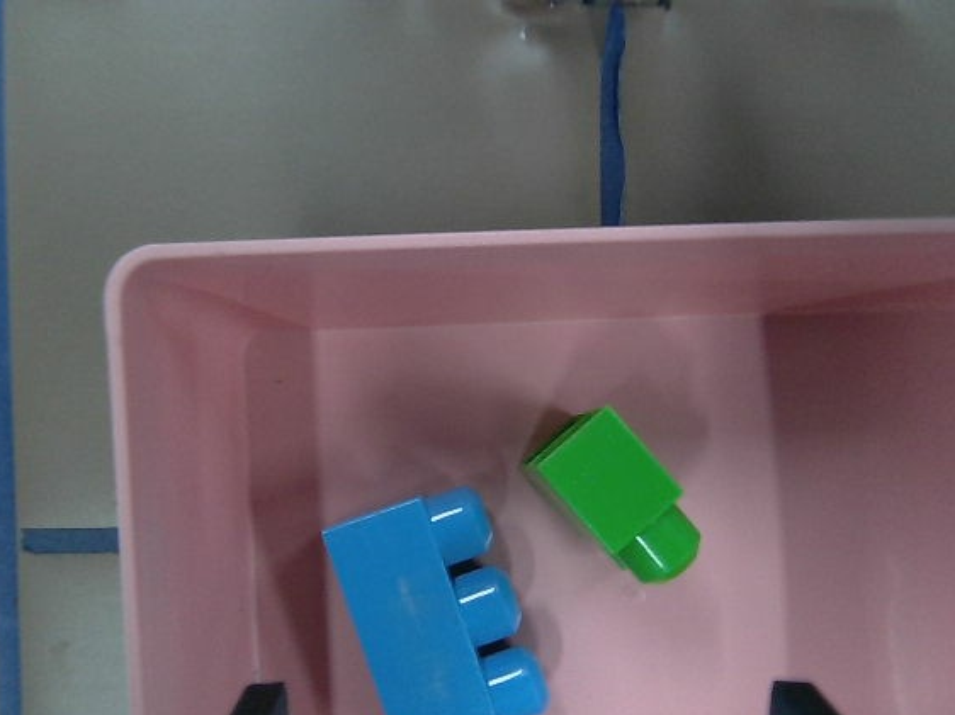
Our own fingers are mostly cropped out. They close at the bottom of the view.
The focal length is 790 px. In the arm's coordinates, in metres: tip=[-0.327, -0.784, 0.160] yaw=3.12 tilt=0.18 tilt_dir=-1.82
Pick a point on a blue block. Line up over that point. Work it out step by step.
Blue block: at (437, 637)
Spot straight below the gripper: (497, 590)
Error right in the image: about -0.022 m
Error up in the image: about -0.015 m
Image right, in the arm's axes = (cos(yaw), sin(yaw)) = (cos(3.12), sin(3.12)) = (-1.000, 0.022)
Image up, in the arm's axes = (-sin(yaw), cos(yaw)) = (-0.022, -1.000)
Move = error right * image right + error up * image up = -0.022 * (-1.000, 0.022) + (-0.015) * (-0.022, -1.000) = (0.022, 0.015) m
Target = tip + move = (-0.327, -0.784) + (0.022, 0.015) = (-0.305, -0.769) m
Distance to move = sqrt(0.022^2 + 0.015^2) = 0.027 m
Lined up to begin with (within 0.02 m)? 0.027 >= 0.02, so no
